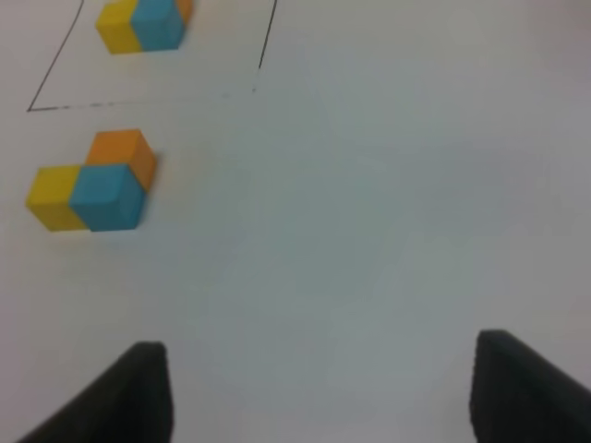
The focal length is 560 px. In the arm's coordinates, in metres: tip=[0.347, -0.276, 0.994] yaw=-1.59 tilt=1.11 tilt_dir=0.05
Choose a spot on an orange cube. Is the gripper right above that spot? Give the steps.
Orange cube: at (114, 147)
Where the gripper would land: below the image
Offset right in the image: about -0.174 m
Offset up in the image: about 0.305 m
Image right, in the arm's axes = (cos(yaw), sin(yaw)) = (cos(-1.59), sin(-1.59)) = (-0.019, -1.000)
Image up, in the arm's axes = (-sin(yaw), cos(yaw)) = (1.000, -0.019)
Move = offset right * image right + offset up * image up = -0.174 * (-0.019, -1.000) + 0.305 * (1.000, -0.019) = (0.308, 0.168) m
Goal = tip + move = (0.347, -0.276) + (0.308, 0.168) = (0.655, -0.108) m
Distance to move = sqrt(0.308^2 + 0.168^2) = 0.351 m
Lined up (within 0.02 m)? 0.351 >= 0.02, so no
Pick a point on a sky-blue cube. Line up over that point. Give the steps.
Sky-blue cube: at (107, 197)
Where the gripper would land: below the image
Offset right in the image: about -0.169 m
Offset up in the image: about 0.248 m
Image right, in the arm's axes = (cos(yaw), sin(yaw)) = (cos(-1.59), sin(-1.59)) = (-0.019, -1.000)
Image up, in the arm's axes = (-sin(yaw), cos(yaw)) = (1.000, -0.019)
Move = offset right * image right + offset up * image up = -0.169 * (-0.019, -1.000) + 0.248 * (1.000, -0.019) = (0.251, 0.164) m
Goal = tip + move = (0.347, -0.276) + (0.251, 0.164) = (0.598, -0.112) m
Distance to move = sqrt(0.251^2 + 0.164^2) = 0.300 m
Already lined up (within 0.02 m)? 0.300 >= 0.02, so no
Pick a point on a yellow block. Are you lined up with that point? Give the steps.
Yellow block: at (54, 184)
Where the gripper would land: below the image
Offset right in the image: about -0.217 m
Offset up in the image: about 0.270 m
Image right, in the arm's axes = (cos(yaw), sin(yaw)) = (cos(-1.59), sin(-1.59)) = (-0.019, -1.000)
Image up, in the arm's axes = (-sin(yaw), cos(yaw)) = (1.000, -0.019)
Move = offset right * image right + offset up * image up = -0.217 * (-0.019, -1.000) + 0.270 * (1.000, -0.019) = (0.274, 0.212) m
Goal = tip + move = (0.347, -0.276) + (0.274, 0.212) = (0.621, -0.064) m
Distance to move = sqrt(0.274^2 + 0.212^2) = 0.346 m
Lined up (within 0.02 m)? 0.346 >= 0.02, so no
